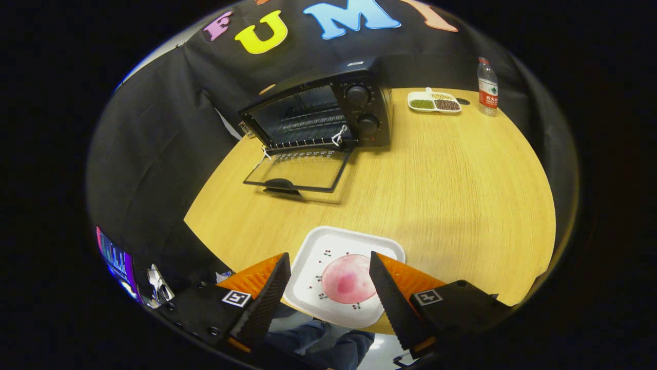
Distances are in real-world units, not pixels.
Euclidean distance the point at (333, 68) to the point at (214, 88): 102.1 cm
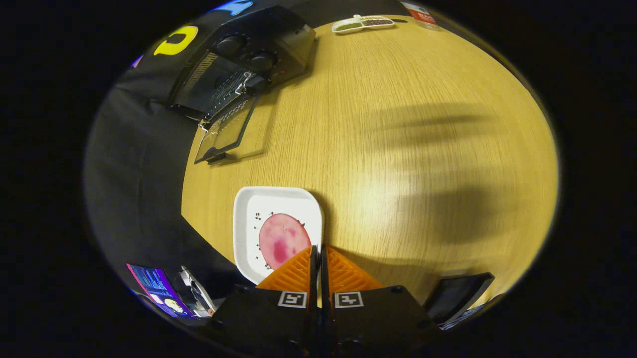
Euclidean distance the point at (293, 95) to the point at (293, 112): 4.0 cm
